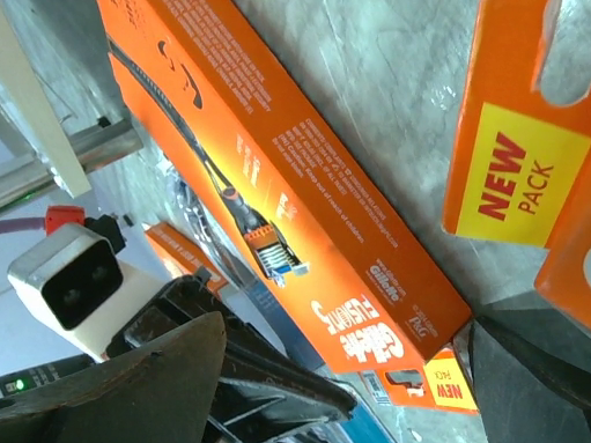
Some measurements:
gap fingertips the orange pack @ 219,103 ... 8cm
